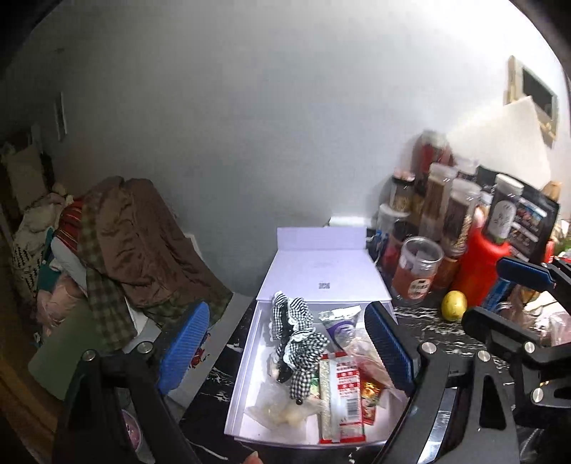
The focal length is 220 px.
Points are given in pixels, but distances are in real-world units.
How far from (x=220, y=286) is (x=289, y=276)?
0.50 m

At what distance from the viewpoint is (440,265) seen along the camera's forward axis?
0.36m

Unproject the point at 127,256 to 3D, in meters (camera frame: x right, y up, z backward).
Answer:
(-0.483, -0.044, -0.550)

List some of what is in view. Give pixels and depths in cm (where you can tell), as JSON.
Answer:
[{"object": "open white box", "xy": [246, 357], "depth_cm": 28.2}, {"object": "lemon", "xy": [453, 304], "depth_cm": 30.2}, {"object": "red container", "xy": [482, 263]}]

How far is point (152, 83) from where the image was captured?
51.4 centimetres

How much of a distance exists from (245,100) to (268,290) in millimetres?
479

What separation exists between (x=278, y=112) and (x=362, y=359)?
54.9cm

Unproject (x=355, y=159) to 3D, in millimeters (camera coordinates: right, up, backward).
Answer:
(174, 201, -492)

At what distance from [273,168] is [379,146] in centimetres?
28.8

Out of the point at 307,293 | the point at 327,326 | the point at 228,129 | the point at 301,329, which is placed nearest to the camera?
the point at 301,329

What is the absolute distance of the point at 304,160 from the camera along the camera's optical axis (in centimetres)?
53.9

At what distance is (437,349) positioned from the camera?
64mm

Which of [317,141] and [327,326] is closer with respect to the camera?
[327,326]

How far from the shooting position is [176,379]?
6.6 centimetres

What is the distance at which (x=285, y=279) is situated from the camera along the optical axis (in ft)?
1.34

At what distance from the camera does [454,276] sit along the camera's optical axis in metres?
0.35

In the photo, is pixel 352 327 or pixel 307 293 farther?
pixel 307 293

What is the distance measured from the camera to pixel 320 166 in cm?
53.3
